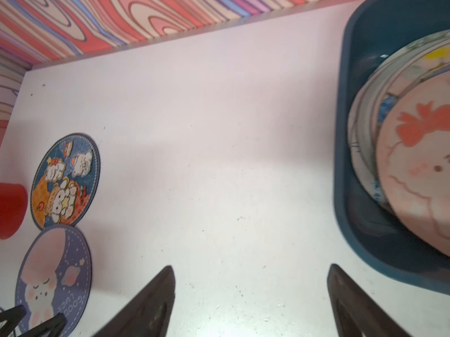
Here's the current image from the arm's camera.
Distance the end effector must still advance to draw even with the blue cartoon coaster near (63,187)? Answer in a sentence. The axial distance from the jaws to the blue cartoon coaster near (63,187) is 23.8 centimeters.
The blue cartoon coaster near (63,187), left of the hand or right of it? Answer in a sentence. To reach the blue cartoon coaster near (63,187), the hand has to go left.
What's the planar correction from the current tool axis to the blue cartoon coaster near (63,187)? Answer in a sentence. The in-plane displacement from the gripper axis to the blue cartoon coaster near (63,187) amounts to 36.0 centimeters to the left and 10.3 centimeters down.
